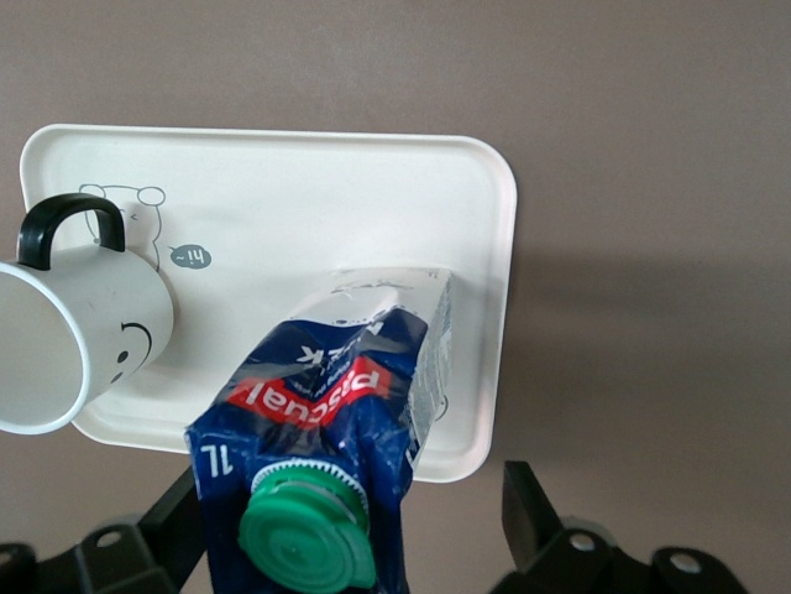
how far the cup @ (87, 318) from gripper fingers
~6.8 in.
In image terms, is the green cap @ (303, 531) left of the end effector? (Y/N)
Y.
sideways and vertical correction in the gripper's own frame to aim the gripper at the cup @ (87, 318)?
5.8 in to the left; 1.6 in up.
